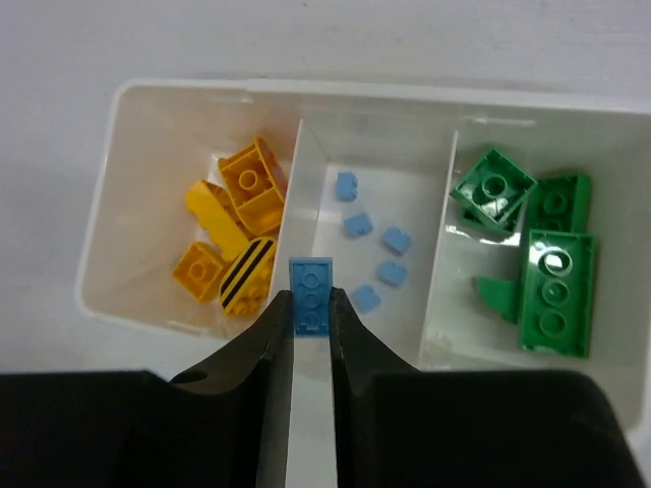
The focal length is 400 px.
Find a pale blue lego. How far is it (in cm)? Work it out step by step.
Position in the image: (392, 273)
Endpoints: (379, 267), (404, 279)
Size in the image = √((404 − 379)² + (279 − 267)²) = 28 px
Physical size ≈ 1.7 cm
Depth = focal length × physical size ÷ size in the image = 400 × 1.7 ÷ 28 = 24.3 cm
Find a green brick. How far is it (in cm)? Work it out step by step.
Position in the image: (554, 320)
Endpoints: (552, 351), (561, 232)
Size in the image = √((561 − 552)² + (351 − 232)²) = 119 px
Physical size ≈ 6.2 cm
Depth = focal length × physical size ÷ size in the image = 400 × 6.2 ÷ 119 = 20.8 cm
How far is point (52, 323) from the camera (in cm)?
34.9
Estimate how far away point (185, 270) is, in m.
0.295
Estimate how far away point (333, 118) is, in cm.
22.6
